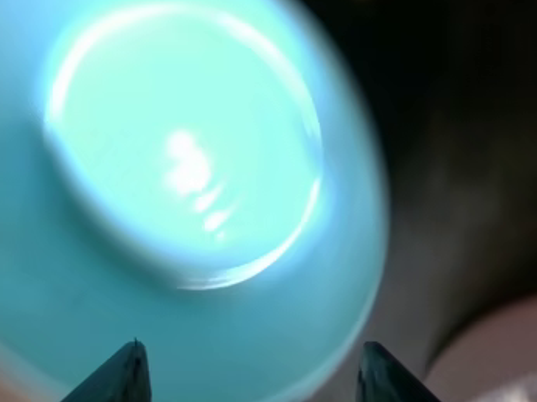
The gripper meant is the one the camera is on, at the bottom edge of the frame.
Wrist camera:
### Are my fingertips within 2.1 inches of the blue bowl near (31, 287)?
No

